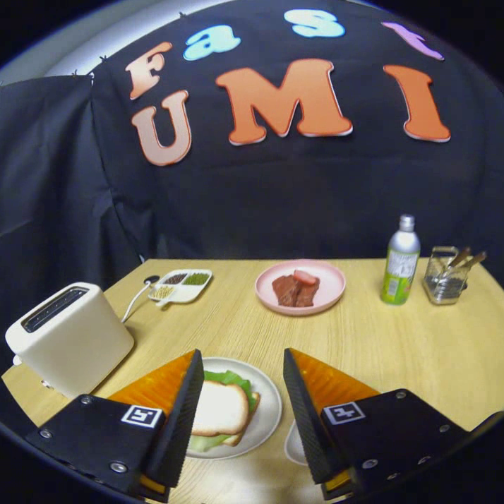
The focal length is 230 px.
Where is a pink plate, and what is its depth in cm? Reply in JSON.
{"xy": [332, 286], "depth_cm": 49.5}
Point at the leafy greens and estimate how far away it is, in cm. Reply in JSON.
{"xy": [231, 378], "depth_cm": 29.5}
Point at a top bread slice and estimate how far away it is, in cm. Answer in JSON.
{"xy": [221, 409], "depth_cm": 22.9}
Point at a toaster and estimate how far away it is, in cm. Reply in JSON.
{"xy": [71, 339], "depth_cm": 26.6}
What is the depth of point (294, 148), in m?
0.582
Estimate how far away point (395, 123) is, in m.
0.416
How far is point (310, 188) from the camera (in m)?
0.630
